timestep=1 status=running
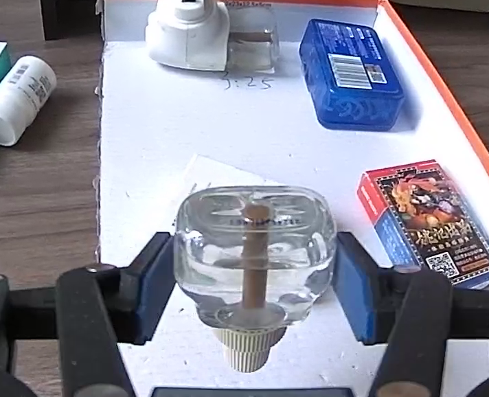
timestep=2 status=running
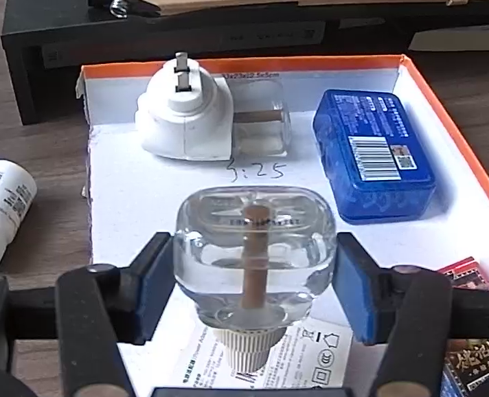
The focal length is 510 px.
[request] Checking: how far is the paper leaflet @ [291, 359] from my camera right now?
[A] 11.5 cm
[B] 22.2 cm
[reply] B
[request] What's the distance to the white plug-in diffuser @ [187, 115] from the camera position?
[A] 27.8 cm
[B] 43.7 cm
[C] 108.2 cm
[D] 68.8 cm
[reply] A
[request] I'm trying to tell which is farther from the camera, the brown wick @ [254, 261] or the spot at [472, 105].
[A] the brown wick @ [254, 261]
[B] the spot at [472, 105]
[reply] B
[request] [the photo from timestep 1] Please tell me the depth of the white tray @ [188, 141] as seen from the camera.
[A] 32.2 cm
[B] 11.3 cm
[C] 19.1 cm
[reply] A
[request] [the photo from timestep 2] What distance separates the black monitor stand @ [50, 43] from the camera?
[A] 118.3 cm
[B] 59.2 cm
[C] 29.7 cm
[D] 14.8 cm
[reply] C
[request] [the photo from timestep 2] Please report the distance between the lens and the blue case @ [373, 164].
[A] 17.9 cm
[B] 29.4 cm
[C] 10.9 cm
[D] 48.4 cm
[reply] B
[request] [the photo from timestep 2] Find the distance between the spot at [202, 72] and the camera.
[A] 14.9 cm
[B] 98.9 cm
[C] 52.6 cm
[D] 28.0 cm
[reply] D
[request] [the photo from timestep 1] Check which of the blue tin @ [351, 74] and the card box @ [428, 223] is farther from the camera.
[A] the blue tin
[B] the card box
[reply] A
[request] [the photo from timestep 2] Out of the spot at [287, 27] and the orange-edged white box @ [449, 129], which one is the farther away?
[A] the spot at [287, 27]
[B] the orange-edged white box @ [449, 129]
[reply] A
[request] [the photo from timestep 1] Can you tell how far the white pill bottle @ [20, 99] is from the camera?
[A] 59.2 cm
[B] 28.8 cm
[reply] B
